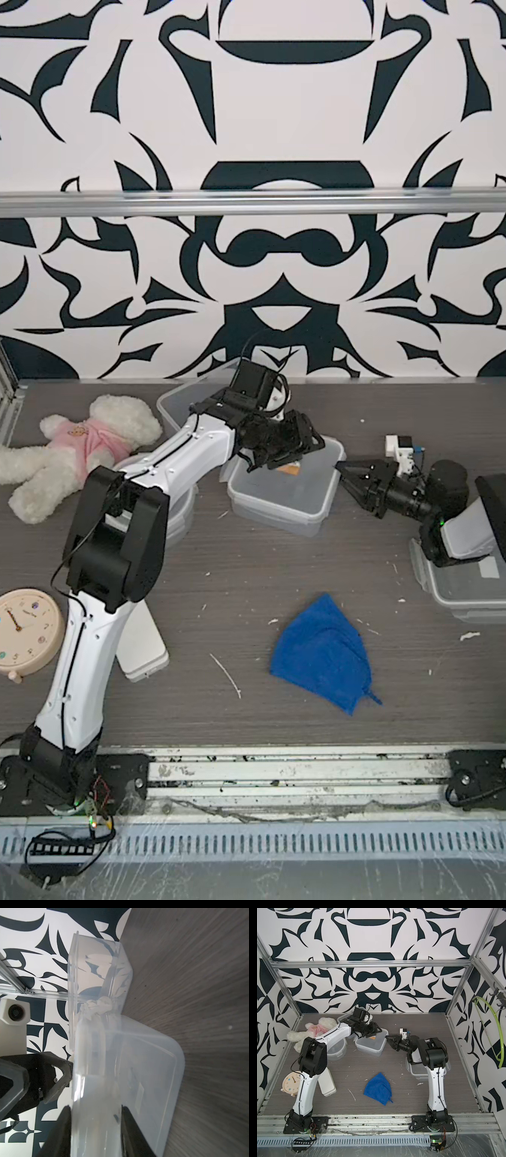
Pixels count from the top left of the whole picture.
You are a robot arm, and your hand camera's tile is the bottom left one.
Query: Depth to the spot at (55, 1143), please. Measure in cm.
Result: Around 5.5 cm
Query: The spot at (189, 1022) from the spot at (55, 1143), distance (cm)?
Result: Around 10.7 cm
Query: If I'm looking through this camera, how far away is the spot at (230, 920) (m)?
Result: Around 0.087 m
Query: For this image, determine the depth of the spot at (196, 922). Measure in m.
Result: Around 0.110 m
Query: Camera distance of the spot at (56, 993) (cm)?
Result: Around 70.0 cm
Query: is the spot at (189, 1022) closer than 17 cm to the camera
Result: Yes
